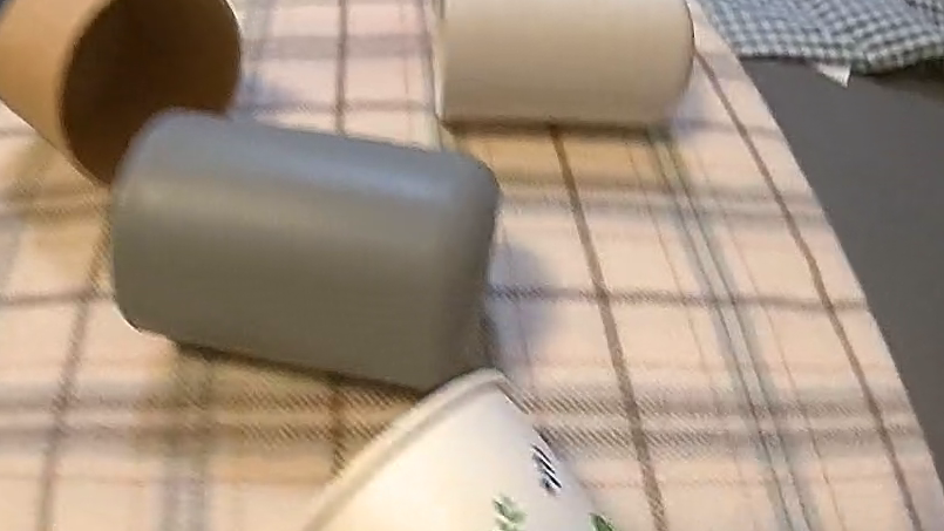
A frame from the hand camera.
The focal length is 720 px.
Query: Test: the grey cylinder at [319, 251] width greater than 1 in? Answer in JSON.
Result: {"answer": true}
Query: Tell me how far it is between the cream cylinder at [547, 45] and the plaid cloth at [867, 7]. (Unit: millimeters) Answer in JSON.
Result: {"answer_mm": 766}
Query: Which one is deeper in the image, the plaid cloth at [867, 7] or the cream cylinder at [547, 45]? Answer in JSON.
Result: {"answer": "plaid cloth"}
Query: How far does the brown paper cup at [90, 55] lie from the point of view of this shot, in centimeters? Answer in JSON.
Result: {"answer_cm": 28.1}
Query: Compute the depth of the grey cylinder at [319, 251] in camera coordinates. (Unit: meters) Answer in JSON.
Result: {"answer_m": 0.178}
